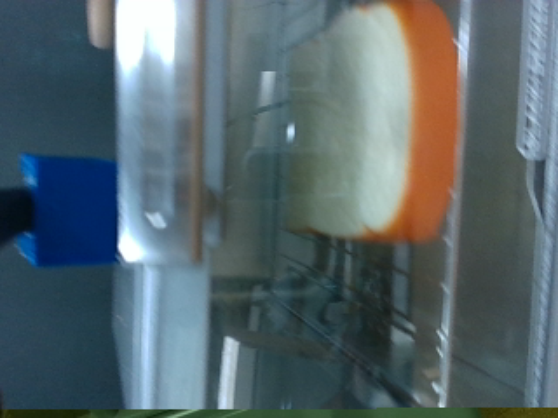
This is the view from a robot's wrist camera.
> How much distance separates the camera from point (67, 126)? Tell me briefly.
In this image, the depth of point (67, 126) is roughly 19.6 inches.
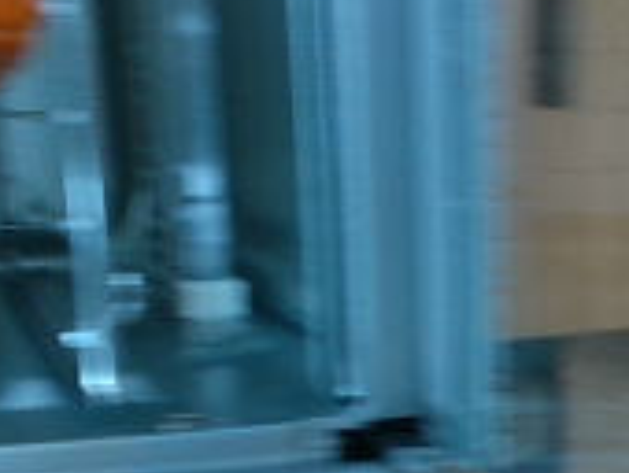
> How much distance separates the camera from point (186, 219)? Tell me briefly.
In this image, the depth of point (186, 219) is roughly 12.4 inches.
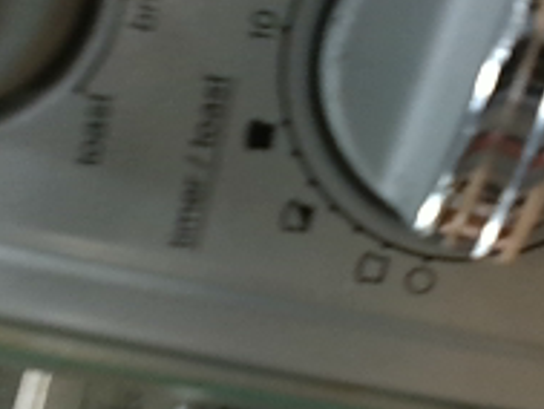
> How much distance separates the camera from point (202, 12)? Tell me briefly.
In this image, the depth of point (202, 12) is roughly 3.7 inches.
